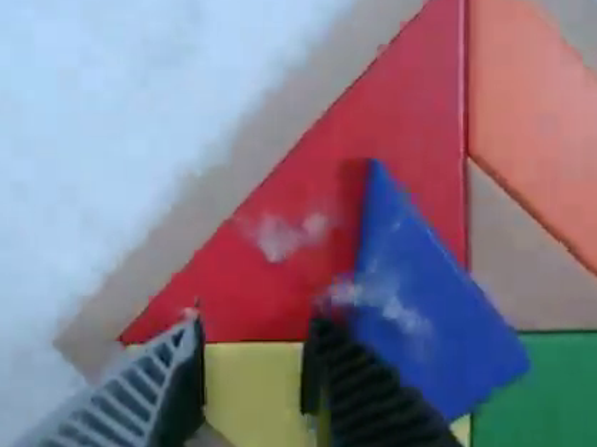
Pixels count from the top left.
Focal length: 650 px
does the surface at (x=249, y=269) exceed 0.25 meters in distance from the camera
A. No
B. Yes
A
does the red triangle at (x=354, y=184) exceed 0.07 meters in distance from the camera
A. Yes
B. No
A
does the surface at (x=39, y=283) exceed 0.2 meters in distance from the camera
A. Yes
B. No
B
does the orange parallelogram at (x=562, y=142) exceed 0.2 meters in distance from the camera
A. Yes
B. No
B
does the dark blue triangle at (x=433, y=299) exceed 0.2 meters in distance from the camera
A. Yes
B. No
B
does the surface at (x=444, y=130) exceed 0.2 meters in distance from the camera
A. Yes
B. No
B
